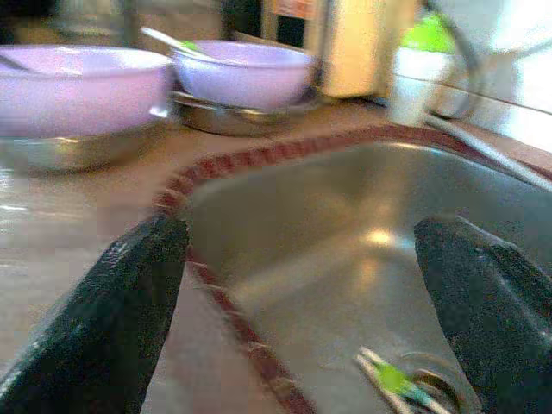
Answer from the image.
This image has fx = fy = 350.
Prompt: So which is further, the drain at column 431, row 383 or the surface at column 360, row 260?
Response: The surface at column 360, row 260

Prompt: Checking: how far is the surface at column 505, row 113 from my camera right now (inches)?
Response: 15.9 in

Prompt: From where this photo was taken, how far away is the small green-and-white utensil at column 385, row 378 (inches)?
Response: 12.1 in

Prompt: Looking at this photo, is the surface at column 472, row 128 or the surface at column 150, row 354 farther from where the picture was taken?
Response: The surface at column 472, row 128

